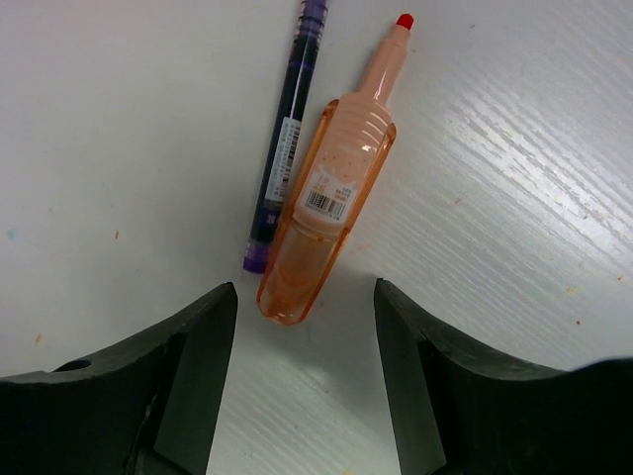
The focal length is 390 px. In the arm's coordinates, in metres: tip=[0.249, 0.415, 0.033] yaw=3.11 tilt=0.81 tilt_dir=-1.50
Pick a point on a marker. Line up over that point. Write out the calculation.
Marker: pixel (311, 24)
Spot straight below the gripper: (304, 290)
Error right in the picture ≈ 0.005 m
Error up in the picture ≈ 0.093 m
Picture right, in the arm's axes = (cos(yaw), sin(yaw)) = (cos(3.11), sin(3.11)) = (-1.000, 0.032)
Picture up, in the arm's axes = (-sin(yaw), cos(yaw)) = (-0.032, -1.000)
Move = error right × picture right + error up × picture up = 0.005 × (-1.000, 0.032) + 0.093 × (-0.032, -1.000) = (-0.008, -0.093) m
Goal = tip + move = (0.249, 0.415) + (-0.008, -0.093) = (0.241, 0.322) m
Length of the move = √((-0.008)² + (-0.093)²) = 0.093 m
Lined up before the move (within 0.02 m)? 0.093 ≥ 0.02, so no
